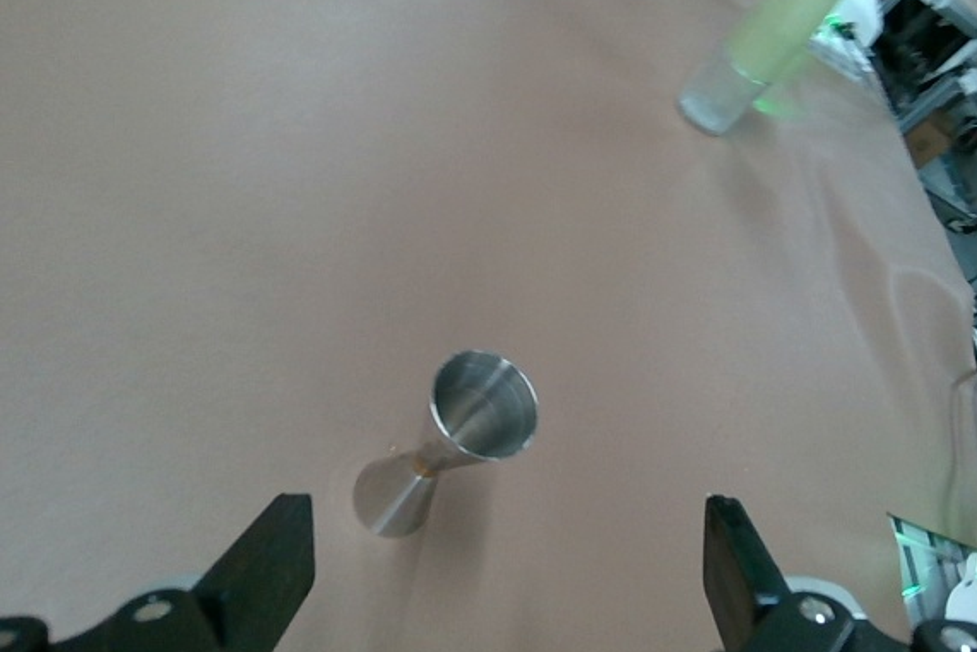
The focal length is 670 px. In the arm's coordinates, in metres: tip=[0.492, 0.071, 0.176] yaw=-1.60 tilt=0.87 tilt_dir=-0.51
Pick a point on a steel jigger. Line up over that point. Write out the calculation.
Steel jigger: pixel (466, 425)
Going straight down, the gripper lands at: (335, 624)
Offset right in the image ~ 0.026 m
Offset up in the image ~ 0.068 m
Image right, in the arm's axes = (cos(yaw), sin(yaw)) = (cos(-1.60), sin(-1.60)) = (-0.029, -1.000)
Image up, in the arm's axes = (-sin(yaw), cos(yaw)) = (1.000, -0.029)
Move = offset right * image right + offset up * image up = 0.026 * (-0.029, -1.000) + 0.068 * (1.000, -0.029) = (0.067, -0.028) m
Goal = tip + move = (0.492, 0.071) + (0.067, -0.028) = (0.559, 0.043) m
Distance to move = sqrt(0.067**2 + (-0.028)**2) = 0.073 m
Lined up to begin with (within 0.02 m)? 0.073 >= 0.02, so no
